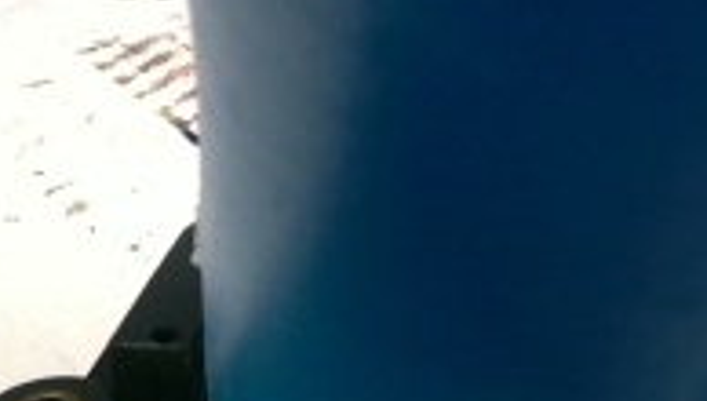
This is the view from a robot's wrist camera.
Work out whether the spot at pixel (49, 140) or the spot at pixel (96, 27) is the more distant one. the spot at pixel (96, 27)
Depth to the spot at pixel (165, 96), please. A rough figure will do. about 25 cm
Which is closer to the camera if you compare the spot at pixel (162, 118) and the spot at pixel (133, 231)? the spot at pixel (133, 231)
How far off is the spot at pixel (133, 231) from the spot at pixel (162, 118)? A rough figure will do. about 5 cm
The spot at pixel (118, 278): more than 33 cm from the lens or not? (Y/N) N
